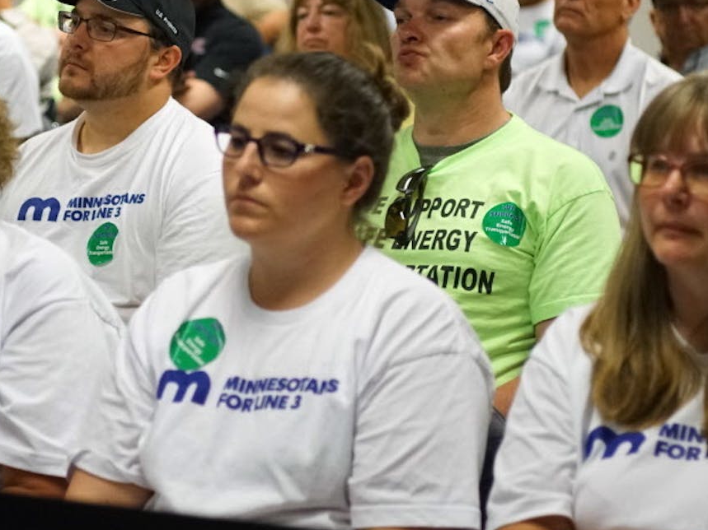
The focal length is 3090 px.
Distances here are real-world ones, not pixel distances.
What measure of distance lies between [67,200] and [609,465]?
2.60 m

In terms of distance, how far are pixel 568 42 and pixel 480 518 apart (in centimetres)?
553

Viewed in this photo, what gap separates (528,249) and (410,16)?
2.51 feet

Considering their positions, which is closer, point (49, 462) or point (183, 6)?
point (49, 462)

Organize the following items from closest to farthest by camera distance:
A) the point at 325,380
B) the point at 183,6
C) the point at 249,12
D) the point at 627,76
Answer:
the point at 325,380, the point at 183,6, the point at 627,76, the point at 249,12

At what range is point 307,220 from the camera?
427cm

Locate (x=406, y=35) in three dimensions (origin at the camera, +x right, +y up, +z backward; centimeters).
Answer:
(11, 46, -618)

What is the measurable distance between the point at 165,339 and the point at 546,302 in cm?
138

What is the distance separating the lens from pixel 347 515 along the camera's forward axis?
4.11m

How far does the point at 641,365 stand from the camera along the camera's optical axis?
3.96m

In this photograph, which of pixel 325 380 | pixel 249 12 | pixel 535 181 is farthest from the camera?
pixel 249 12

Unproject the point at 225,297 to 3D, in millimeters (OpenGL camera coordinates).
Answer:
(-182, -46, -4384)

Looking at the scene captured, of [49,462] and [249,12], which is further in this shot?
[249,12]

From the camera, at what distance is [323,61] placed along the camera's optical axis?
14.6ft

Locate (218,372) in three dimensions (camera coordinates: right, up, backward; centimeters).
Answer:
(-19, -15, -424)

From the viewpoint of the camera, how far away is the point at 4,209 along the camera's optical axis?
6.51m

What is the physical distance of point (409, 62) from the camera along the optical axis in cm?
611

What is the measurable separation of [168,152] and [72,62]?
30cm

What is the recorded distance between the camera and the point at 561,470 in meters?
4.02

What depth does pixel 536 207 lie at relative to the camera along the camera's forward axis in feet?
18.7

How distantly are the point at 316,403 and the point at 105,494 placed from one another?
17.3 inches

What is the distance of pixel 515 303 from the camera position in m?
5.73
